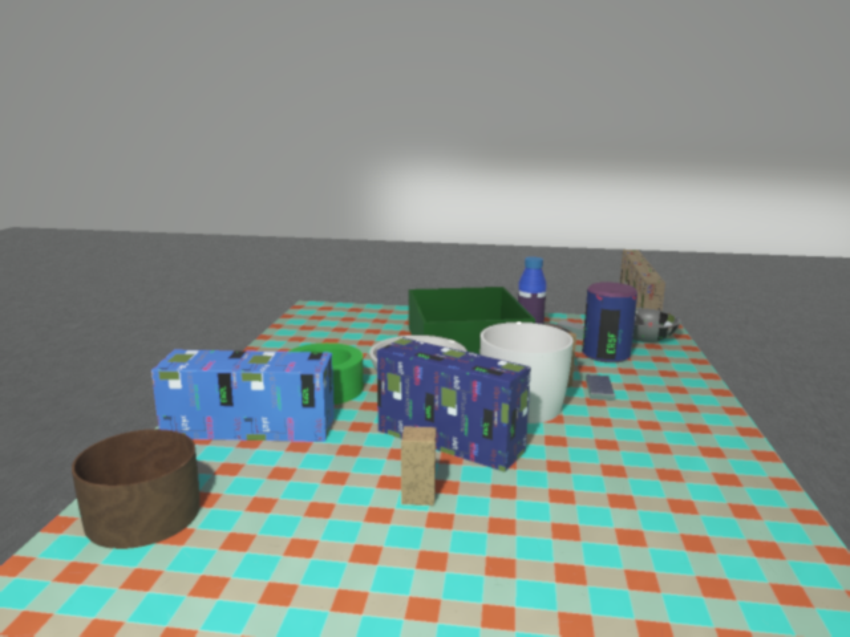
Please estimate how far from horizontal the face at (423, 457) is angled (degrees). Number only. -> 90
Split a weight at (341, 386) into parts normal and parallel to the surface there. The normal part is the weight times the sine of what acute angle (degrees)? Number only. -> 0
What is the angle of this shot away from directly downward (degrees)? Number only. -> 72
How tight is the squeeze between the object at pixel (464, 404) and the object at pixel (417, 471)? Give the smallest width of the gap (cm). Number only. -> 6.9
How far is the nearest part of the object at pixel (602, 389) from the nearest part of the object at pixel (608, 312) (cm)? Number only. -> 7.0
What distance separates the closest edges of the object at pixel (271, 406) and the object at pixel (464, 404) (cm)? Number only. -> 5.8
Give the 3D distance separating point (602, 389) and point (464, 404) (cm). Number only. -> 26.7
